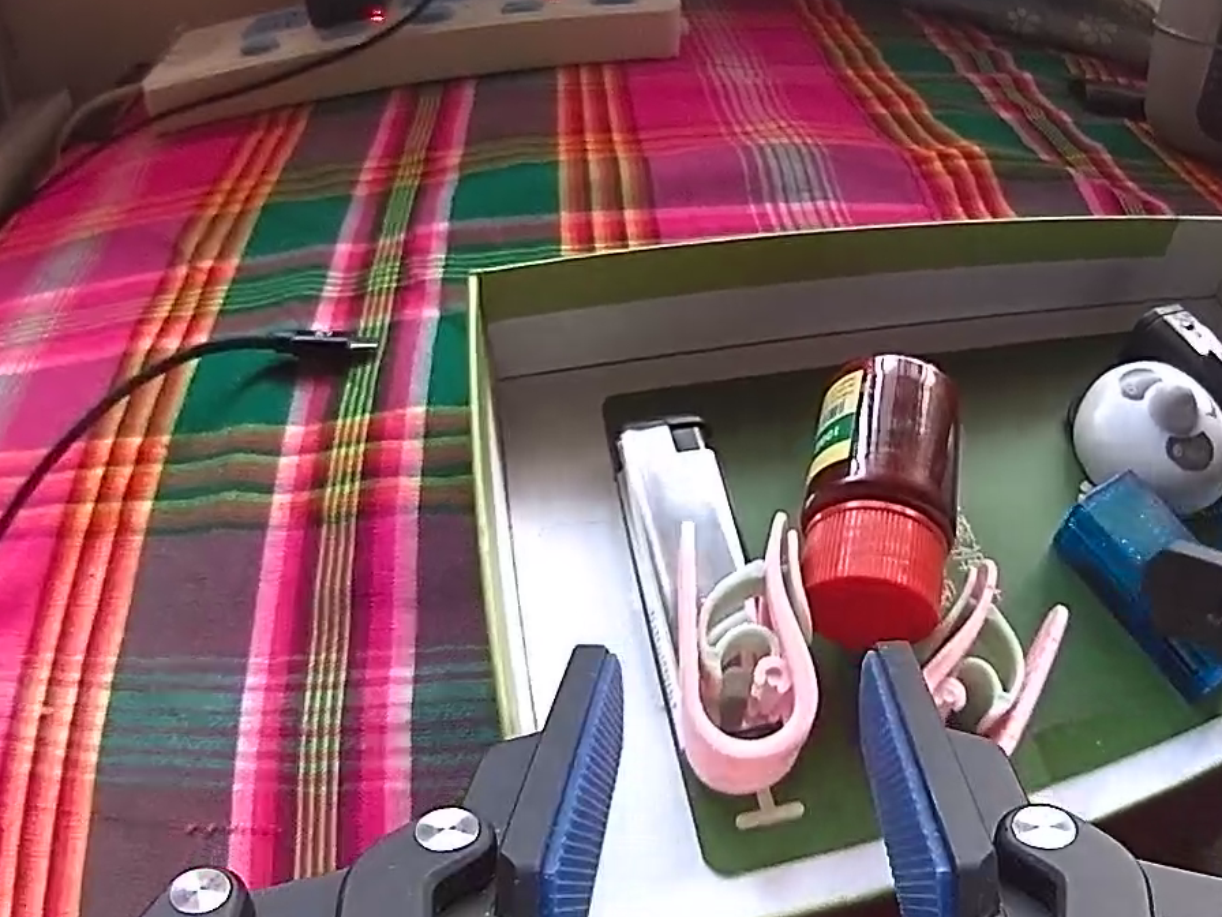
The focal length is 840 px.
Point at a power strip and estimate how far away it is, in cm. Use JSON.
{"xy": [596, 12], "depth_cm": 32.8}
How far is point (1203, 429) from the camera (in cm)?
18.5
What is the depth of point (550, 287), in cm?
19.1
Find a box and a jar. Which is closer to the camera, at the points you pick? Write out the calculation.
Box: pixel (581, 345), depth ~ 20.4 cm
Jar: pixel (876, 524), depth ~ 15.0 cm
Comparison: 15.0 < 20.4
Closer to the camera: jar
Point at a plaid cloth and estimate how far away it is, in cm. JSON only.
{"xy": [225, 642], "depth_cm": 15.6}
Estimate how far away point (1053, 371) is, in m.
0.223
